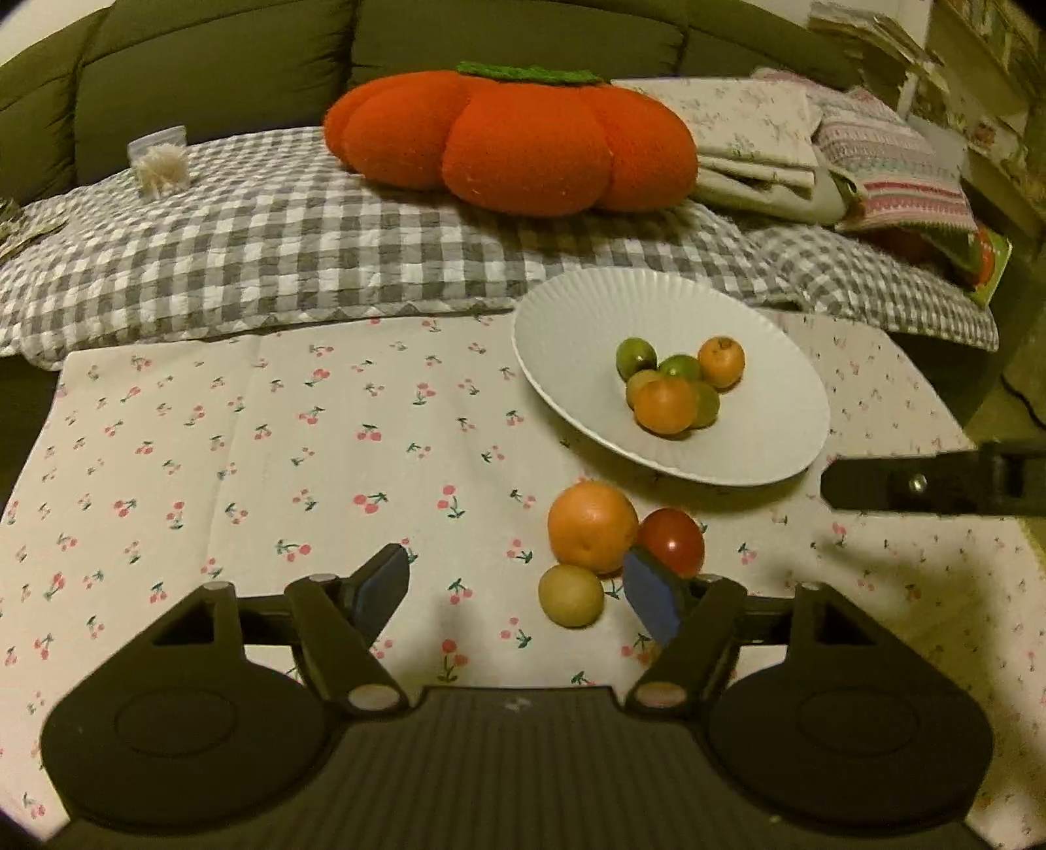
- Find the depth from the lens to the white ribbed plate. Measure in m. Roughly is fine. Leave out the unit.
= 0.33
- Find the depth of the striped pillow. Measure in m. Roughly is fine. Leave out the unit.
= 0.45
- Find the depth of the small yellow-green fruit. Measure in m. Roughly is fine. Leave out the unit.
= 0.19
